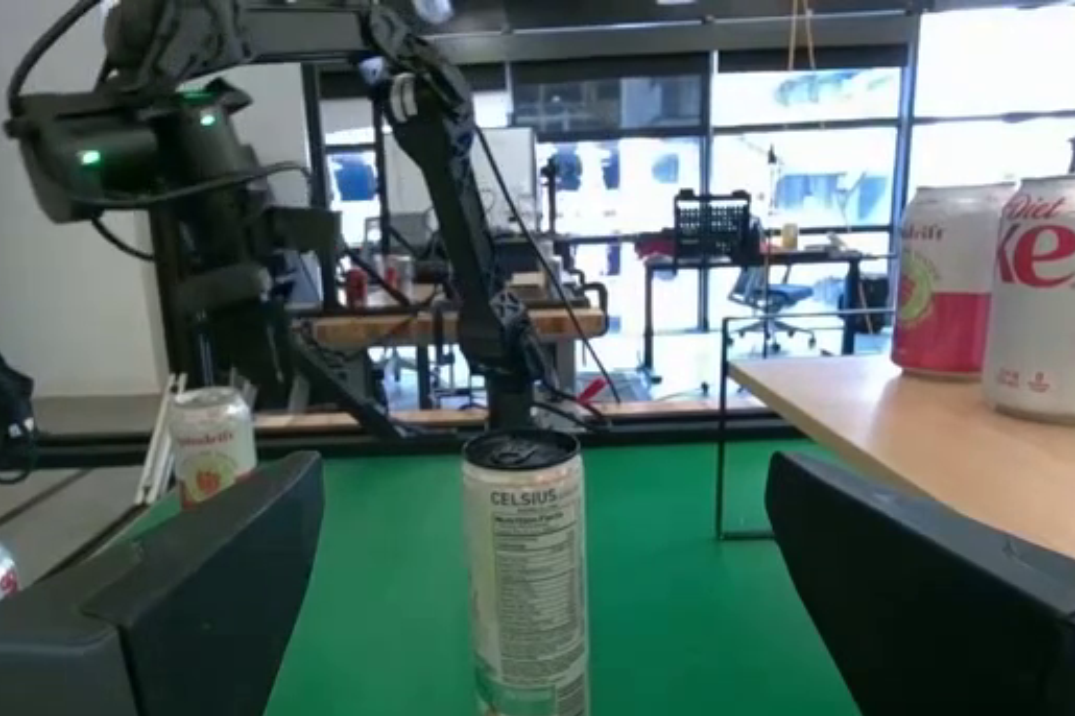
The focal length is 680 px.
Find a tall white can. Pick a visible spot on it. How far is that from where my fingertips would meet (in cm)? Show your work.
Where the fingertips would meet: pixel (563, 490), depth ≈ 10.9 cm
Tall white can: pixel (522, 462), depth ≈ 27.5 cm
Ahead = object depth - fingertip depth = 27.5 - 10.9 = 16.6 cm
Right of the fingertips ≈ 0.0 cm
Down from the fingertips ≈ 1.7 cm
Distance = sqrt(ahead^2 + right^2 + down^2) = sqrt(16.6^2 + 0.0^2 + 1.7^2) = 16.7 cm
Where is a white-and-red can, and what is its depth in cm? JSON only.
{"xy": [211, 420], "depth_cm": 50.4}
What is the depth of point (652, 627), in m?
0.466
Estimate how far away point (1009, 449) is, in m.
0.313
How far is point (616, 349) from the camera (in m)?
4.237
